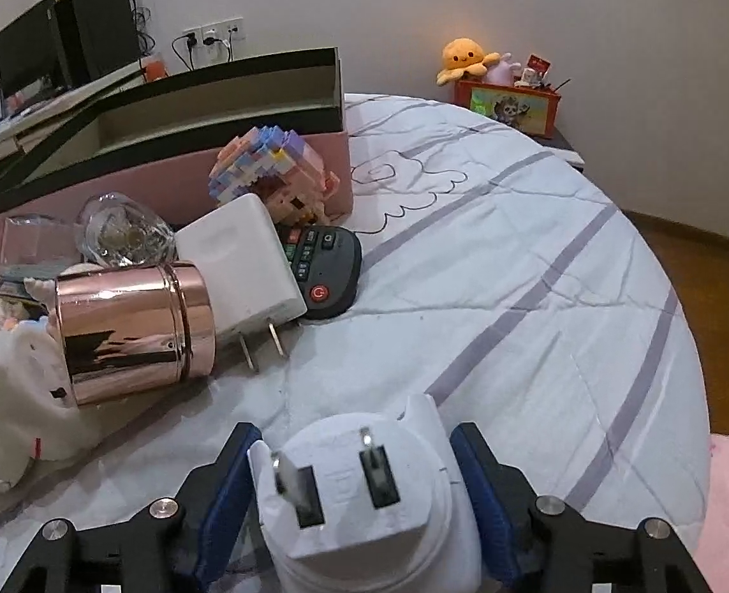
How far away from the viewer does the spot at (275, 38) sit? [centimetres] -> 114.4 cm
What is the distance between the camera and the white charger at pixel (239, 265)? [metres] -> 0.137 m
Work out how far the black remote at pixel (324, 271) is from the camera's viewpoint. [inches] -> 6.3 in
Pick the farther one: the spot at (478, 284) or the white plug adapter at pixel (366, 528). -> The spot at (478, 284)
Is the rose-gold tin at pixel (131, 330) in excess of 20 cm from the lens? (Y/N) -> N
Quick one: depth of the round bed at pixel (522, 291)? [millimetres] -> 158 mm
